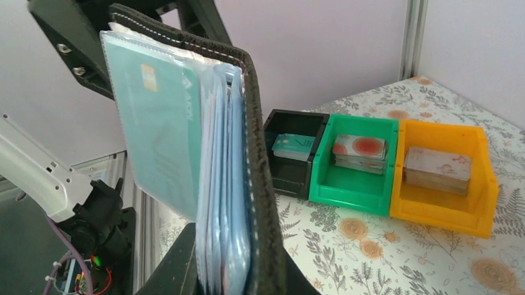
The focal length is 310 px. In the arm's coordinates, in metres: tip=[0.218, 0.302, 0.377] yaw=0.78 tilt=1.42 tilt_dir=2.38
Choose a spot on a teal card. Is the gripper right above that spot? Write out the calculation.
Teal card: at (158, 126)
Where the gripper would land: (231, 239)
Gap right in the picture ≈ -0.025 m
Gap up in the picture ≈ 0.039 m
Picture right, in the arm's axes = (cos(yaw), sin(yaw)) = (cos(0.78), sin(0.78)) = (0.711, 0.703)
Picture up, in the arm's axes = (-sin(yaw), cos(yaw)) = (-0.703, 0.711)
Move = gap right × picture right + gap up × picture up = -0.025 × (0.711, 0.703) + 0.039 × (-0.703, 0.711) = (-0.045, 0.010) m
New position = tip + move = (0.218, 0.302) + (-0.045, 0.010) = (0.173, 0.312) m
Distance to move = √((-0.045)² + 0.010²) = 0.046 m
Lined up (within 0.02 m)? 0.046 ≥ 0.02, so no
